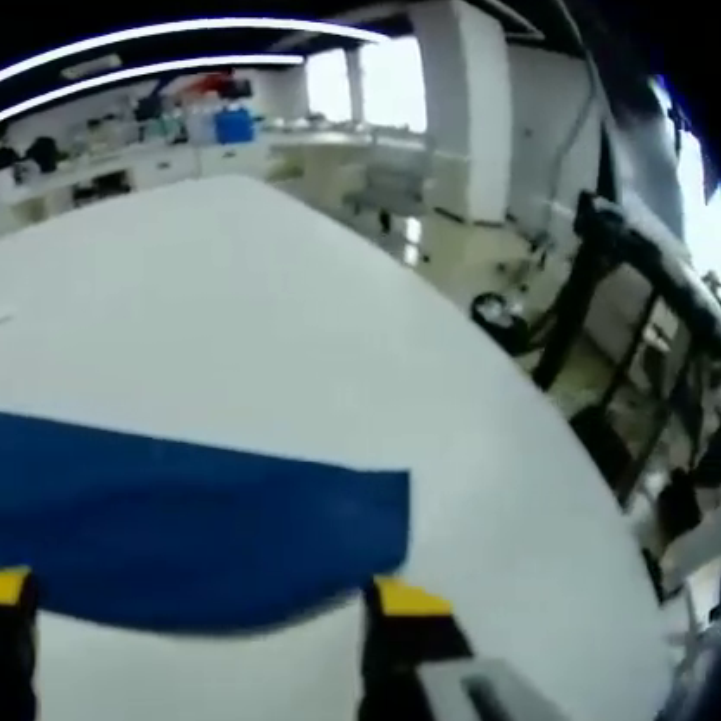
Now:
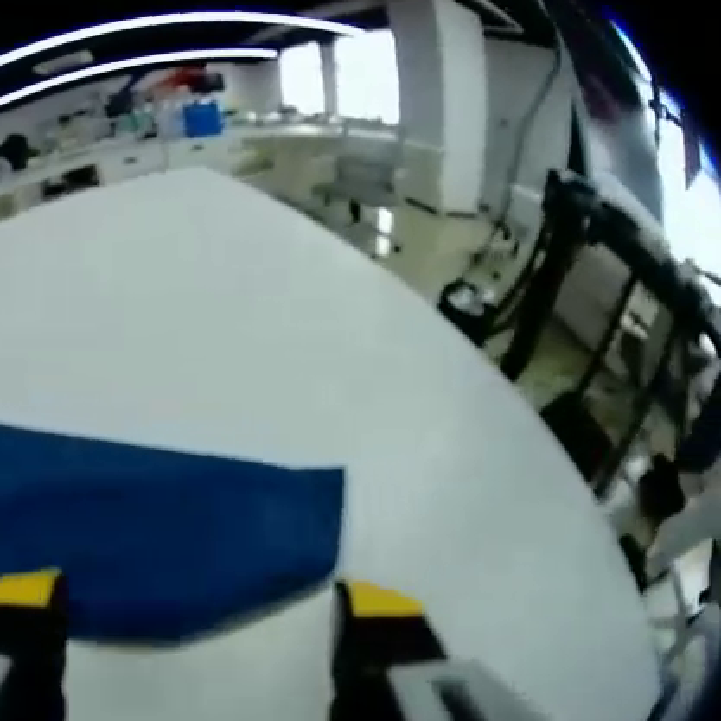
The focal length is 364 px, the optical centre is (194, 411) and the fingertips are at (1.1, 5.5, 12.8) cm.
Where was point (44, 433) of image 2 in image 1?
[109, 432]
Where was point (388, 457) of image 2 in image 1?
[424, 460]
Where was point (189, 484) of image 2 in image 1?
[258, 484]
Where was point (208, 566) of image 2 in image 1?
[275, 563]
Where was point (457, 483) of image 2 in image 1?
[493, 487]
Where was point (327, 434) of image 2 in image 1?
[366, 437]
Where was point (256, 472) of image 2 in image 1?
[323, 473]
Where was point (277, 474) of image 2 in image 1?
[345, 475]
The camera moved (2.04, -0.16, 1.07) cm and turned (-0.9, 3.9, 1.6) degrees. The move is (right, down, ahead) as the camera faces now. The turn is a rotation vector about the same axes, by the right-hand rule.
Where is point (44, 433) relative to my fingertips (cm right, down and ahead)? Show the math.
Match in image 1: (109, 432)
Lens distortion: too large to triangulate
Depth by eye ≈ 20.7 cm
Right of the camera ≈ -9.1 cm
Down from the camera ≈ 1.3 cm
Offset = (right, down, depth) − fingertips = (-9.1, 1.3, 20.7) − (1.1, 5.5, 12.8) = (-10.2, -4.2, 7.9) cm
Between the fingers? no
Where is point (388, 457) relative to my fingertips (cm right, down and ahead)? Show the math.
Match in image 1: (424, 460)
Lens distortion: too large to triangulate
Depth by eye ≈ 15.9 cm
Right of the camera ≈ 9.5 cm
Down from the camera ≈ 2.2 cm
Offset = (right, down, depth) − fingertips = (9.5, 2.2, 15.9) − (1.1, 5.5, 12.8) = (8.4, -3.3, 3.1) cm
Between the fingers? no
